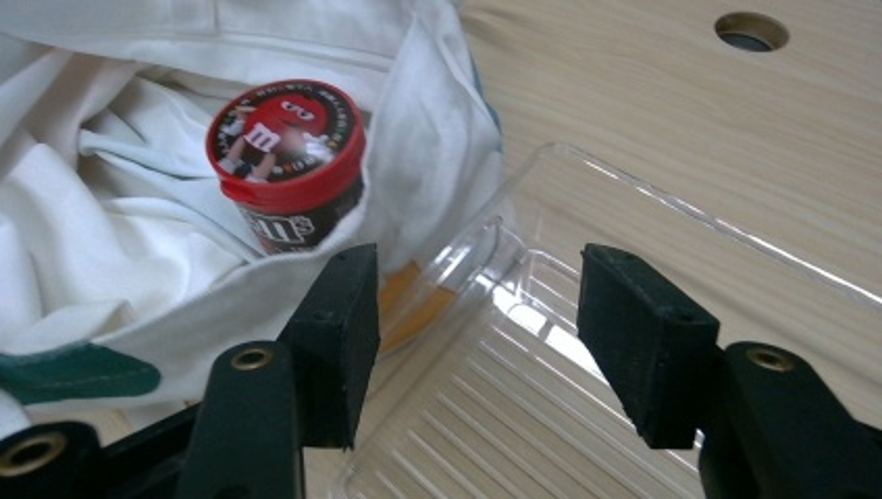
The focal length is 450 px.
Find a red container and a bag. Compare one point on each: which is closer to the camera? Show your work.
Red container: at (286, 132), depth ~ 18.2 cm
Bag: at (142, 283), depth ~ 22.7 cm
Comparison: 18.2 < 22.7
Closer to the camera: red container
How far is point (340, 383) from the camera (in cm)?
7.2
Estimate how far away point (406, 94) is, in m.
0.152
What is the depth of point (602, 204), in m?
0.255
